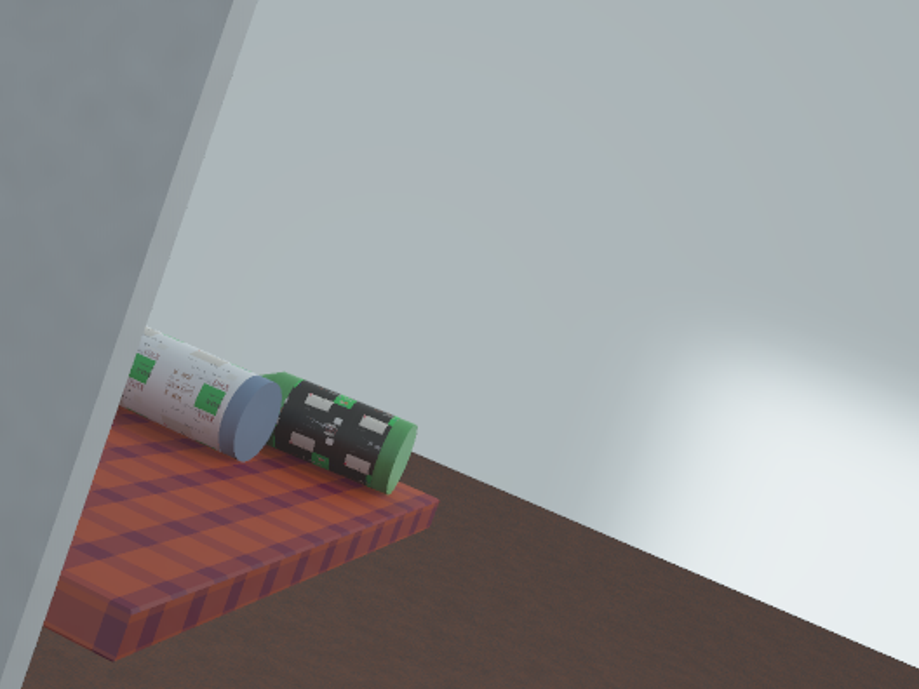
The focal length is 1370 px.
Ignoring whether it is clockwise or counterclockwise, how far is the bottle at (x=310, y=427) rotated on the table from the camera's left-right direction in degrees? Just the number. 10
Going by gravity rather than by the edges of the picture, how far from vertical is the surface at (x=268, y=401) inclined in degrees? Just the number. 0
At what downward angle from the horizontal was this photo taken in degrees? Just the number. 5
